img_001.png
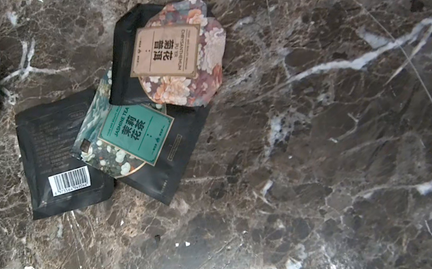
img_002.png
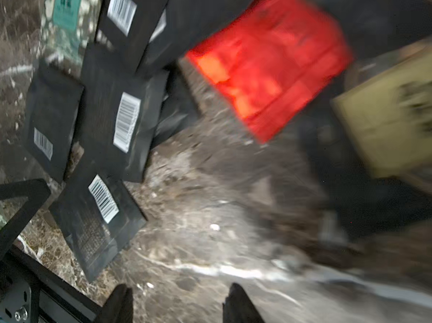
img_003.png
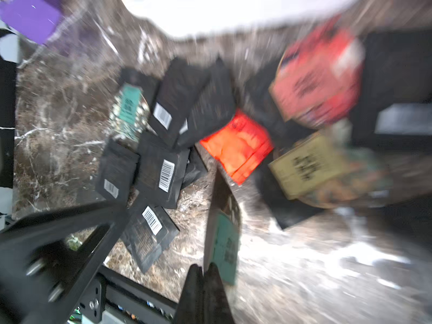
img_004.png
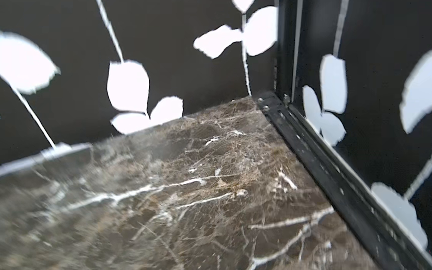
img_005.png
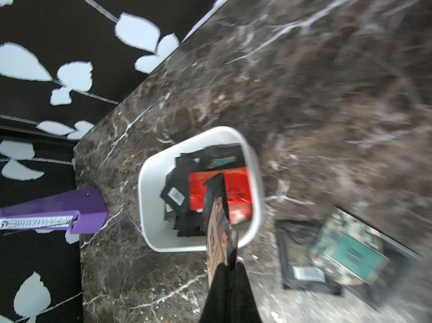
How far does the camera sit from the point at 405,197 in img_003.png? 153 mm
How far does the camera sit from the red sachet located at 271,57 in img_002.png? 122 mm
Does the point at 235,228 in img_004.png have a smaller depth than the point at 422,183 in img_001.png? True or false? False
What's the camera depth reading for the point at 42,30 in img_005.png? 384 mm
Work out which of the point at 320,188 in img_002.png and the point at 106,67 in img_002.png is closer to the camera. The point at 320,188 in img_002.png
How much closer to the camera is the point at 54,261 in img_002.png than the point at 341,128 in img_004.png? 206 mm
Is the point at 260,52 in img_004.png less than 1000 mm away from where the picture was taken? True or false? True
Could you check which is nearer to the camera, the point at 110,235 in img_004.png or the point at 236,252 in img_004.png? The point at 236,252 in img_004.png
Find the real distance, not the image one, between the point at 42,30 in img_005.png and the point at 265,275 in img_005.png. 591 mm
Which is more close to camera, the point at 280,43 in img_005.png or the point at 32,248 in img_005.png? The point at 280,43 in img_005.png
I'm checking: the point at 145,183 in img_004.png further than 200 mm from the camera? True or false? True
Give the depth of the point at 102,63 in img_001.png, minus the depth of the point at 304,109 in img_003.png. 33 mm
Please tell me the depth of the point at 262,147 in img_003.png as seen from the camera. 187 mm
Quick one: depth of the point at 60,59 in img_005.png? 444 mm
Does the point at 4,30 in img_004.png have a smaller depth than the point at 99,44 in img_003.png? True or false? False
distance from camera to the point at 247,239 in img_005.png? 230 mm
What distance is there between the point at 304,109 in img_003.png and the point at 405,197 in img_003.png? 98 mm
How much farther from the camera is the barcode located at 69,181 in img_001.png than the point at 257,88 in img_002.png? 69 mm
